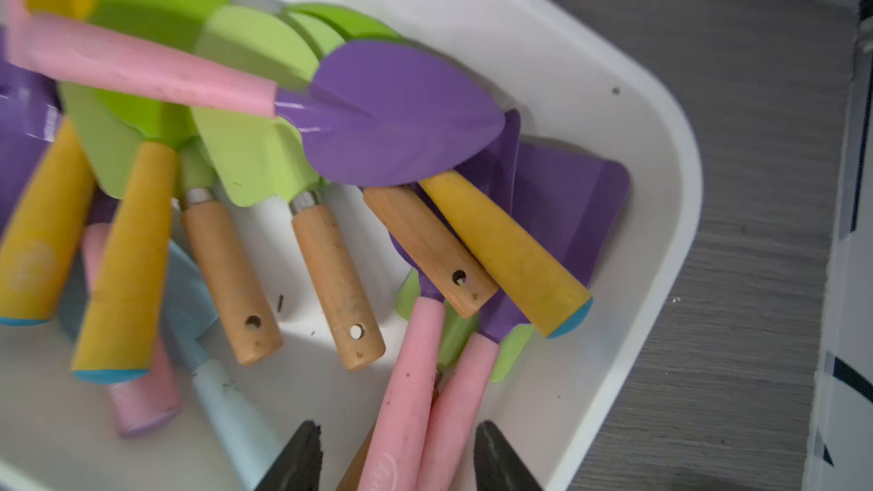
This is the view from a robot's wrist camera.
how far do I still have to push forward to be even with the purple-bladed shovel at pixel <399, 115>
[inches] 3.8 inches.
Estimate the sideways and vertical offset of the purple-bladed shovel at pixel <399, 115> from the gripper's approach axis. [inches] 0.1 inches left and 2.7 inches up.
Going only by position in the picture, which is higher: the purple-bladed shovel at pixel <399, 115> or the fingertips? The purple-bladed shovel at pixel <399, 115>.
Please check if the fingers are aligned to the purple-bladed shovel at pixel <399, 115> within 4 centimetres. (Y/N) N.
